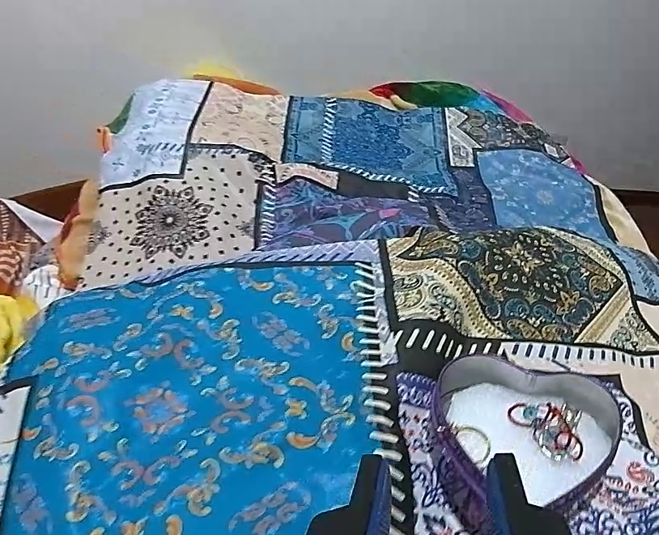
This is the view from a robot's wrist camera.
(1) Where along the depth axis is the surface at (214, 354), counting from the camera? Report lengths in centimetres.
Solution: 29.2
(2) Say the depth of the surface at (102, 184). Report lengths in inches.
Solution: 23.7
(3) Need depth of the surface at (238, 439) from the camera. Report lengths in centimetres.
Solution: 23.7
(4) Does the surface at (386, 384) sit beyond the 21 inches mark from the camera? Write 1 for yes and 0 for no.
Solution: 0
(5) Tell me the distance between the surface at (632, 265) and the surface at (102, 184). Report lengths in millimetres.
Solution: 626
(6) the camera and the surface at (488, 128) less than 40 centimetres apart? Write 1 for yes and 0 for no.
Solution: 0
